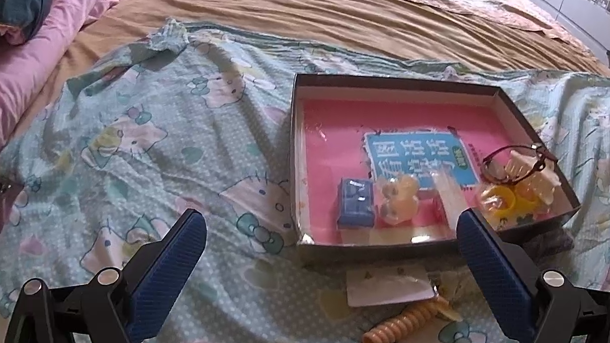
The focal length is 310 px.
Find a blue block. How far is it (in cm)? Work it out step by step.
Position in the image: (356, 194)
Edge pixels: (338, 202), (373, 203)
Apparent span = √((373 − 338)² + (203 − 202)²) = 35 px
Real span ≈ 2.9 cm
Depth = focal length × real span ÷ apparent span = 310 × 2.9 ÷ 35 = 25.7 cm
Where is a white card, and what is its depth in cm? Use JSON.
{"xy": [370, 285], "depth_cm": 21.0}
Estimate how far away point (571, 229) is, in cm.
25.9
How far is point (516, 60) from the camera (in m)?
0.576
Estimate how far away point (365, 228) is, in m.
0.256
